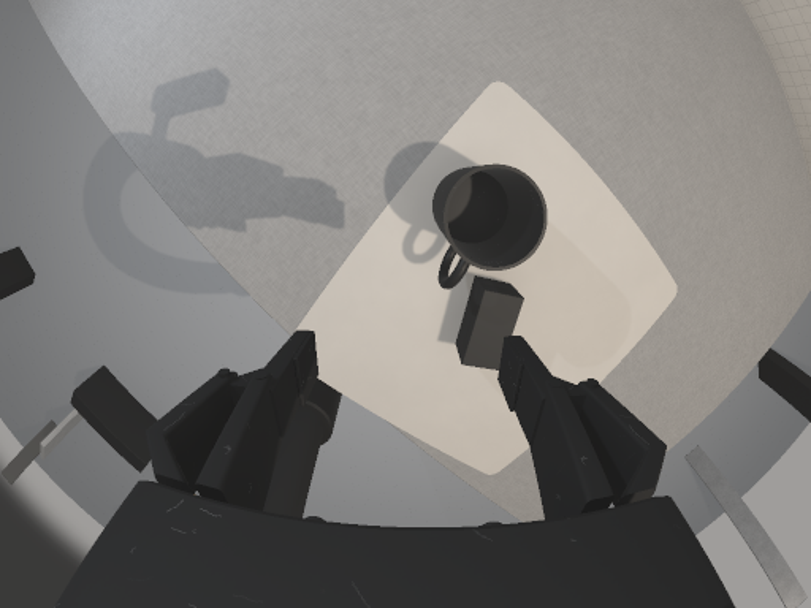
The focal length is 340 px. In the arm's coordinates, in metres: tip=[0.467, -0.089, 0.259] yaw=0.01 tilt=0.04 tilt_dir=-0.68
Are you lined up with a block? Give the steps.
Block: at (487, 322)
Where the gripper would land: (405, 251)
Offset right in the picture ~ 0.082 m
Offset up in the picture ~ -0.058 m
Picture right, in the arm's axes = (cos(yaw), sin(yaw)) = (cos(0.01), sin(0.01)) = (1.000, 0.010)
Picture up, in the arm's axes = (-sin(yaw), cos(yaw)) = (-0.010, 1.000)
Move = offset right * picture right + offset up * picture up = 0.082 * (1.000, 0.010) + (-0.058) * (-0.010, 1.000) = (0.083, -0.057) m
New position = tip + move = (0.467, -0.089) + (0.083, -0.057) = (0.550, -0.146) m
Length of the move = sqrt(0.083**2 + (-0.057)**2) = 0.101 m
Lined up (within 0.02 m)? 0.101 >= 0.02, so no
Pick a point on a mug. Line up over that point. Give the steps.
Mug: at (488, 219)
Where the gripper would land: (405, 251)
Offset right in the picture ~ 0.086 m
Offset up in the picture ~ 0.039 m
Picture right, in the arm's axes = (cos(yaw), sin(yaw)) = (cos(0.01), sin(0.01)) = (1.000, 0.010)
Picture up, in the arm's axes = (-sin(yaw), cos(yaw)) = (-0.010, 1.000)
Move = offset right * picture right + offset up * picture up = 0.086 * (1.000, 0.010) + 0.039 * (-0.010, 1.000) = (0.086, 0.040) m
New position = tip + move = (0.467, -0.089) + (0.086, 0.040) = (0.553, -0.049) m
Length of the move = sqrt(0.086**2 + 0.040**2) = 0.095 m
Already lined up (within 0.02 m)? 0.095 >= 0.02, so no
